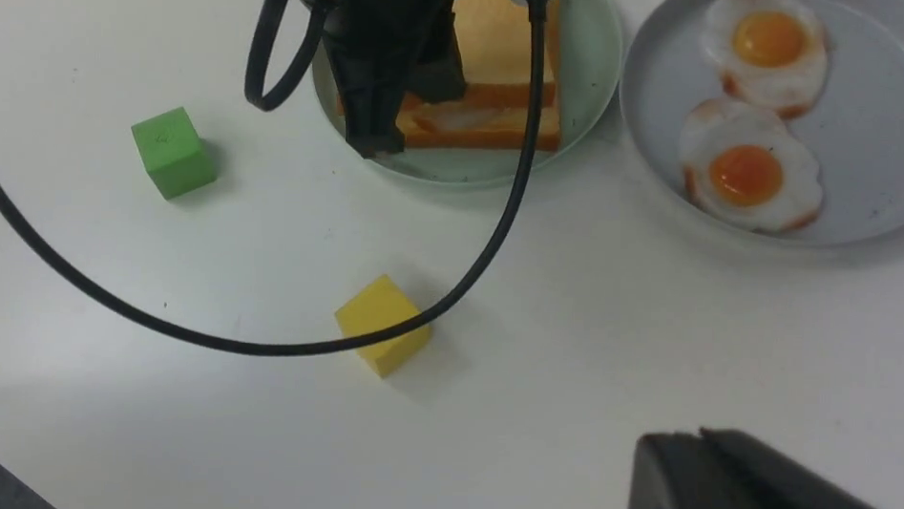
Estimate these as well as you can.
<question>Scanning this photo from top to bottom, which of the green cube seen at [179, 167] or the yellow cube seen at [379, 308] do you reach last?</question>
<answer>the yellow cube</answer>
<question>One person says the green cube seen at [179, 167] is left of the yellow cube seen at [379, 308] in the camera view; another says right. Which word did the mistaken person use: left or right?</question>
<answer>right</answer>
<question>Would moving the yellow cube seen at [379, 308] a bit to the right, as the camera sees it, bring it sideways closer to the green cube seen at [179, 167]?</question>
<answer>no</answer>
